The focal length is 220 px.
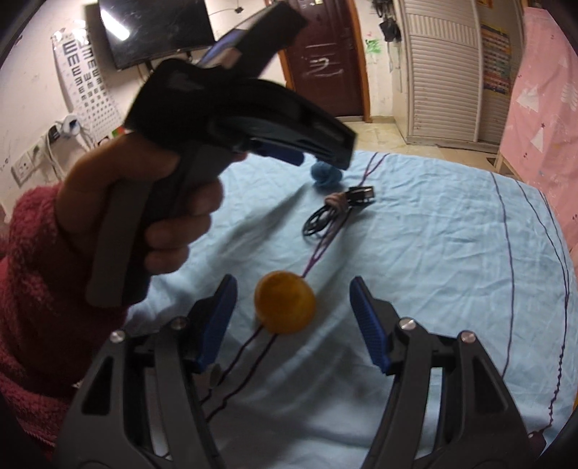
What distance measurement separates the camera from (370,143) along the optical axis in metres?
1.849

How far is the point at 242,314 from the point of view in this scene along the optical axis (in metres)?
0.145

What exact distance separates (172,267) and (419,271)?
0.539ft

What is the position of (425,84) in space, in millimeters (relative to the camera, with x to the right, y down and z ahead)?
(1082, -1173, 1298)

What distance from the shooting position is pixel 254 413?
9.3cm

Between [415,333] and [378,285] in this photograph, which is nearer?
[415,333]

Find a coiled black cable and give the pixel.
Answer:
[325,217]

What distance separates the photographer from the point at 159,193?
10.1 cm

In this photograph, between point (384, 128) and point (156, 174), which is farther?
point (384, 128)

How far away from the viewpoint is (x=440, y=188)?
7.70 inches

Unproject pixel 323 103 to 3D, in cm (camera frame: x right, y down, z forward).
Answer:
(35.3, -142.9, 227.2)

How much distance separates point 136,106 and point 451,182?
27.3 cm

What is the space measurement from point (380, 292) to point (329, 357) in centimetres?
5.6

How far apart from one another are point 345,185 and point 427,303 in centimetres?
14.5

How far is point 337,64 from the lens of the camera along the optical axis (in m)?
1.899

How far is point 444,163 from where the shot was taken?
8.67 inches

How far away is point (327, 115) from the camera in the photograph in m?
0.107

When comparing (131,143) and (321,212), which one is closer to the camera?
(131,143)
